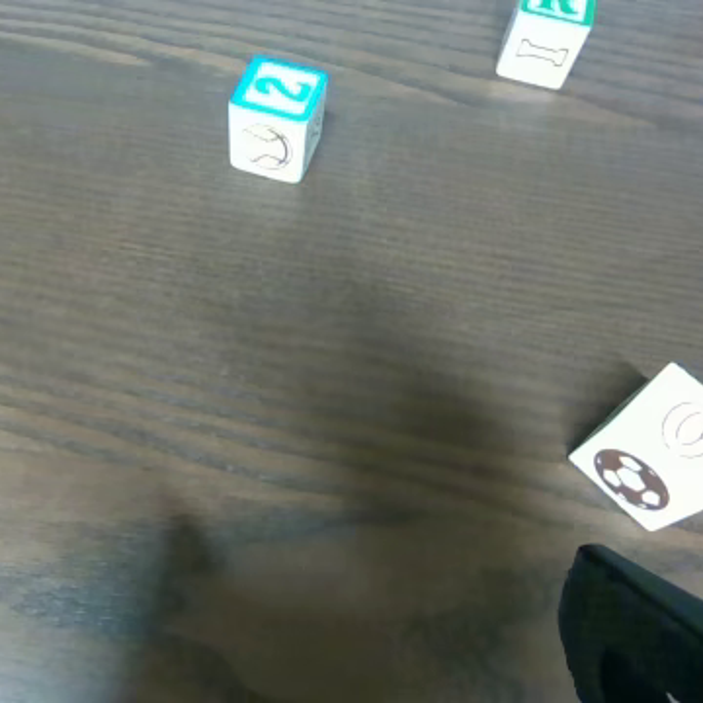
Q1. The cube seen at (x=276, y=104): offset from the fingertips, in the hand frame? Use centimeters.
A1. right by 0.3 centimeters, then up by 5.2 centimeters, then forward by 16.7 centimeters

